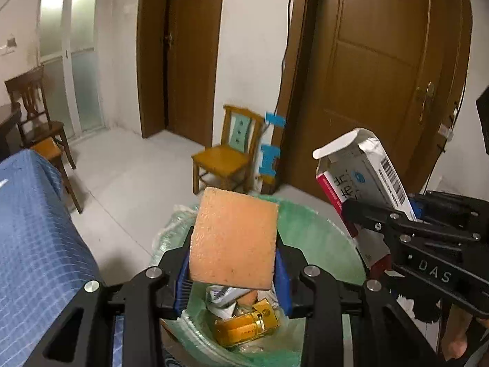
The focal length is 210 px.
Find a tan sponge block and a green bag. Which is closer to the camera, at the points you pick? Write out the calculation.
Tan sponge block: pixel (232, 251), depth ≈ 9.6 cm
Green bag: pixel (274, 355), depth ≈ 15.0 cm
Comparison: 9.6 < 15.0
Answer: tan sponge block
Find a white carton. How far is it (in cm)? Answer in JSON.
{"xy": [355, 167], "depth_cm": 12.9}
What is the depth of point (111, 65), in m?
1.801
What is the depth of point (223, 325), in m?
0.267
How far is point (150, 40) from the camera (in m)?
1.492
